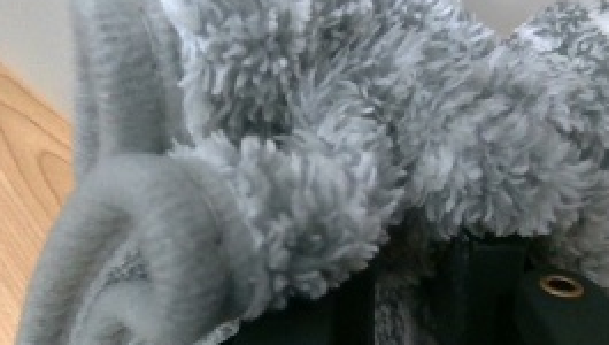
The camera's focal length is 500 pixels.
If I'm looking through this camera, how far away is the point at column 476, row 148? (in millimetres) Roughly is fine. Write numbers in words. sixty-nine millimetres
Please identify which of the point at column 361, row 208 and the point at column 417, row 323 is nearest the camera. the point at column 361, row 208
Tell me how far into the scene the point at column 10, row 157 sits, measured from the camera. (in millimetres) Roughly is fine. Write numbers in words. two hundred nine millimetres
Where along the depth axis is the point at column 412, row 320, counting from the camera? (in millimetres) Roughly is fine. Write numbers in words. eighty-nine millimetres
